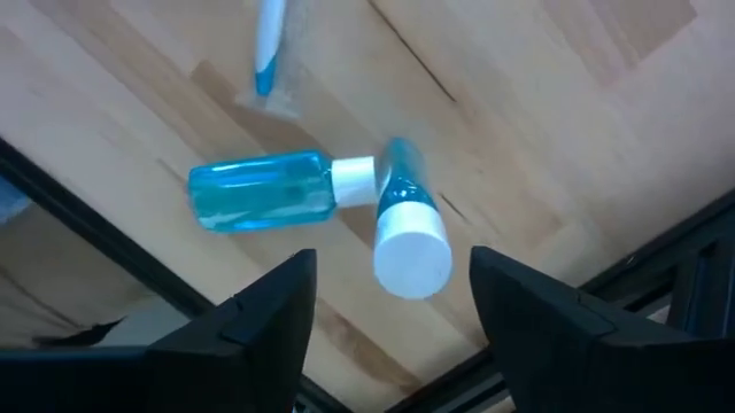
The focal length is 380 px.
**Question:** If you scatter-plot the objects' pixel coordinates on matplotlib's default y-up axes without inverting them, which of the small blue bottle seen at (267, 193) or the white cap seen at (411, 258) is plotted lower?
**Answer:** The small blue bottle.

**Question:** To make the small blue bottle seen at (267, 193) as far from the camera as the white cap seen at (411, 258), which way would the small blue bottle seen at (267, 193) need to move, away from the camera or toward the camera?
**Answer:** Toward the camera.

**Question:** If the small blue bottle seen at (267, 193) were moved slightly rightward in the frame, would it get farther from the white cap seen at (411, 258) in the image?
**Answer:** No.

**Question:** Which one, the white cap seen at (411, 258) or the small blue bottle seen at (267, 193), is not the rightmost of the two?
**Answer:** The small blue bottle.

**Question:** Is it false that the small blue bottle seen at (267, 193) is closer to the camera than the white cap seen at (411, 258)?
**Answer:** Yes.

